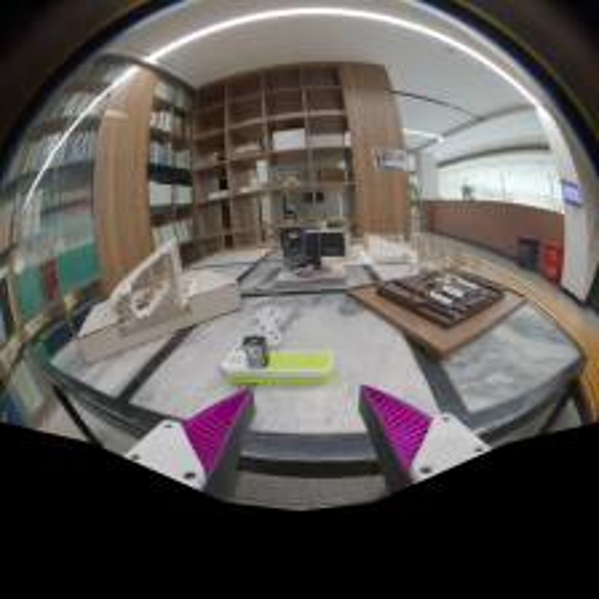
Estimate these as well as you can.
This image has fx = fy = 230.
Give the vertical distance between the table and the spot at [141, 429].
around 0.0 cm
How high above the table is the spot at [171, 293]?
around 11.2 cm
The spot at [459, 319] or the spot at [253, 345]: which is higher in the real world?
the spot at [253, 345]
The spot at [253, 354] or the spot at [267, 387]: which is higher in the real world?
the spot at [253, 354]
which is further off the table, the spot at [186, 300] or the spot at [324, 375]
the spot at [186, 300]
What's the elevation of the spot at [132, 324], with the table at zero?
around 7.1 cm
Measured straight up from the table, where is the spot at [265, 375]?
around 2.0 cm
